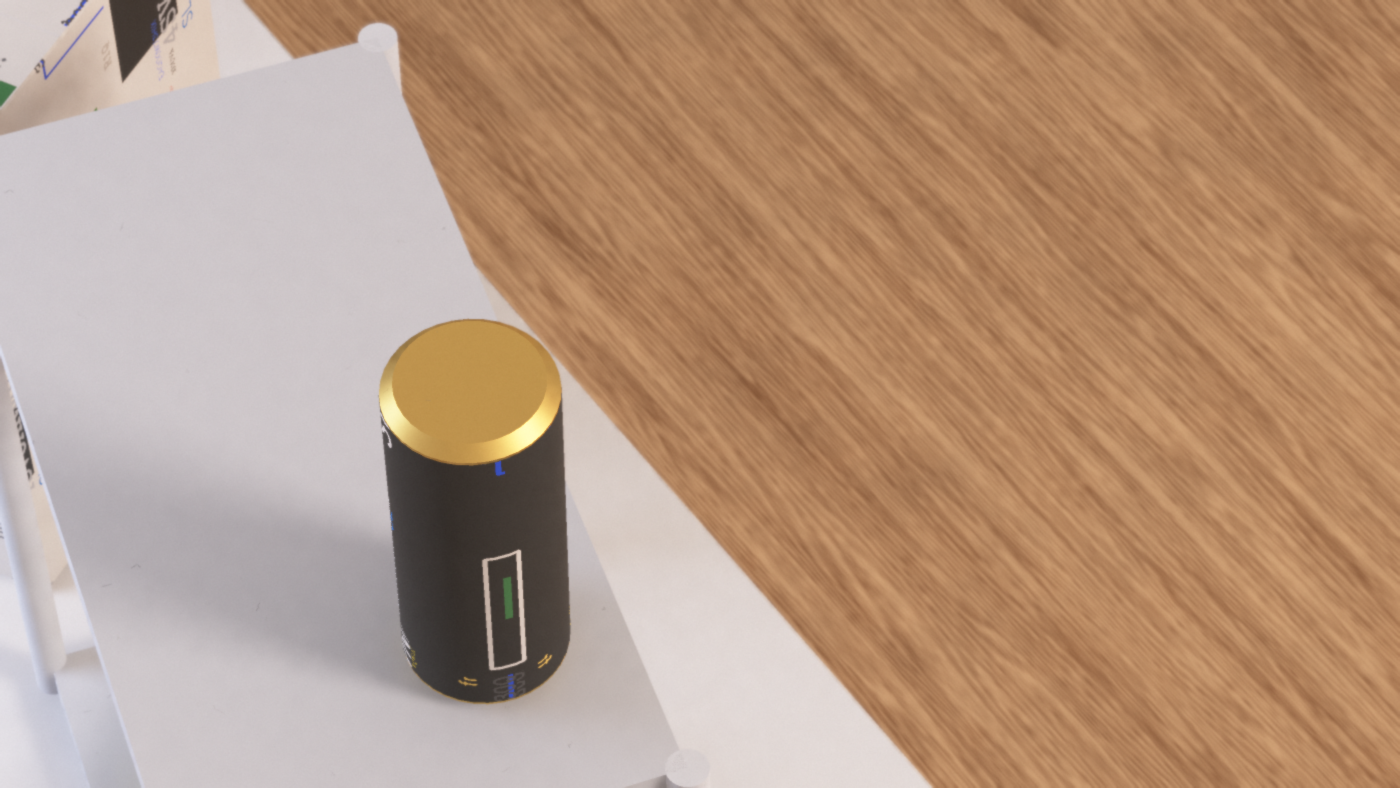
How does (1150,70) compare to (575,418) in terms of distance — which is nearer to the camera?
(575,418)

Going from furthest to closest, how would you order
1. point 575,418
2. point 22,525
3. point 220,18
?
point 220,18
point 575,418
point 22,525

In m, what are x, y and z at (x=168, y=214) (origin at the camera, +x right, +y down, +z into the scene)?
(-0.182, -0.061, 1.379)

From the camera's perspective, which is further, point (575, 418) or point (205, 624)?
point (575, 418)

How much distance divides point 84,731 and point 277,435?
34.5 centimetres

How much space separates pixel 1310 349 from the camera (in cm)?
255.7

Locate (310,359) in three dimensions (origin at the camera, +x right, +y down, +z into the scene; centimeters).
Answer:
(-13.0, -1.1, 134.1)

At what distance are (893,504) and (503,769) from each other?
125.2 centimetres

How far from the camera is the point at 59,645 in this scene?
5.354ft

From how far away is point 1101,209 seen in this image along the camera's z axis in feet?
8.619

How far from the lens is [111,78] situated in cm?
156.2

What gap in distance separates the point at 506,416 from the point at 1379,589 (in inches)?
54.07

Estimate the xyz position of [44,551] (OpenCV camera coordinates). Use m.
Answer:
(-0.271, 0.065, 1.667)

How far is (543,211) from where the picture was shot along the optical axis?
262.4 cm

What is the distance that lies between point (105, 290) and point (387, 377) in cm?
22.1

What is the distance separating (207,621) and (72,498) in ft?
0.221

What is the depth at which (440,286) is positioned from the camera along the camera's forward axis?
136.0 cm

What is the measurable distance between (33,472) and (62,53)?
19.8cm

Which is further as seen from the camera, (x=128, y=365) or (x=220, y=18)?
(x=220, y=18)

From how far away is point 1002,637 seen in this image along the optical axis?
242.2cm

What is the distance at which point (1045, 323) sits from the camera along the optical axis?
2.569m

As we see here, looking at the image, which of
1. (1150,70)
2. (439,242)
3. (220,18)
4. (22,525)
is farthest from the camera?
(1150,70)

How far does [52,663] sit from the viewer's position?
5.369 ft
